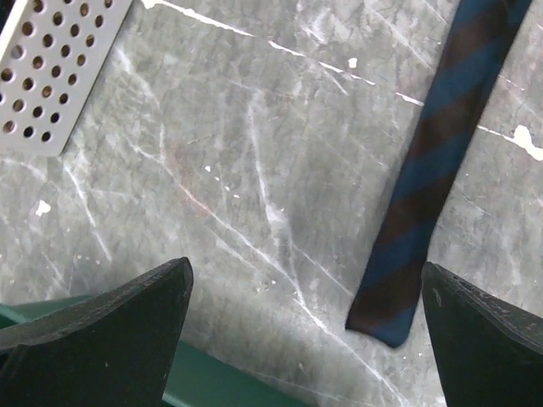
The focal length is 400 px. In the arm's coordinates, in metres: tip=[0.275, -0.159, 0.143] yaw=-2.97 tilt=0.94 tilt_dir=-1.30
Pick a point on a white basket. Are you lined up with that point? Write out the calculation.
White basket: at (56, 37)
Where the gripper would land if lowered vertically: (338, 257)
Gap right in the picture ≈ -0.175 m
Gap up in the picture ≈ 0.138 m
Picture right, in the arm's axes = (cos(yaw), sin(yaw)) = (cos(-2.97), sin(-2.97)) = (-0.985, -0.171)
Picture up, in the arm's axes = (-sin(yaw), cos(yaw)) = (0.171, -0.985)
Move = gap right × picture right + gap up × picture up = -0.175 × (-0.985, -0.171) + 0.138 × (0.171, -0.985) = (0.196, -0.106) m
New position = tip + move = (0.275, -0.159) + (0.196, -0.106) = (0.471, -0.265) m
Distance to move = √(0.196² + (-0.106)²) = 0.223 m
Lined up (within 0.02 m)? 0.223 ≥ 0.02, so no
